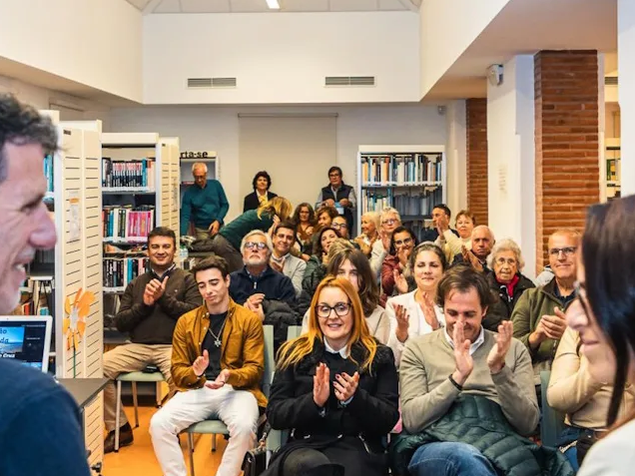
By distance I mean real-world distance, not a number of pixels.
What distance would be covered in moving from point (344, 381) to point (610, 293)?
2.67 meters

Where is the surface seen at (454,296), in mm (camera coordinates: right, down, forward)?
(590, 253, 3885)

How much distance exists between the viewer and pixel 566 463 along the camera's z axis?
3.54 m

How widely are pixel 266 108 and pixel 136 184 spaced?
20.7 ft

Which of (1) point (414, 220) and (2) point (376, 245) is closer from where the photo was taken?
(2) point (376, 245)

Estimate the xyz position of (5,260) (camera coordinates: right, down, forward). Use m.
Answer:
(-0.34, 0.02, 0.96)

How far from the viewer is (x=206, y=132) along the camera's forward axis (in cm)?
1394

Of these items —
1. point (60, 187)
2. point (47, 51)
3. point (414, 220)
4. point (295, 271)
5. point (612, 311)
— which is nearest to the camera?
point (612, 311)

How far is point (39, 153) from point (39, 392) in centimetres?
29

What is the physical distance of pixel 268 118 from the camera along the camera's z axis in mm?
13994

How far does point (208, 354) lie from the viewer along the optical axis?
4899 mm

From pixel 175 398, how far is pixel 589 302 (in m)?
3.86

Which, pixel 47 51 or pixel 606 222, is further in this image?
pixel 47 51

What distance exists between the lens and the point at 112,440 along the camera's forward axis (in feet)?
19.6

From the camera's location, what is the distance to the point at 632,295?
45.2 inches

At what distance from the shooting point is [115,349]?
19.8 feet

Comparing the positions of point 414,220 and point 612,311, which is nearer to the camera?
point 612,311

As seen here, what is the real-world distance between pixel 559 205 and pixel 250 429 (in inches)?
154

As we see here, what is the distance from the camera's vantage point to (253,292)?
20.4ft

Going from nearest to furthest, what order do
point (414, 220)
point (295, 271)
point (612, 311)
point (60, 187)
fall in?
point (612, 311) < point (60, 187) < point (295, 271) < point (414, 220)

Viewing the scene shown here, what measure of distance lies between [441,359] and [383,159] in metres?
7.75

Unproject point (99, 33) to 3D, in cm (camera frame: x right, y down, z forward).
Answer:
(-262, -246, 1070)

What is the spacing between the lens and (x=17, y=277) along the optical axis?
100 cm
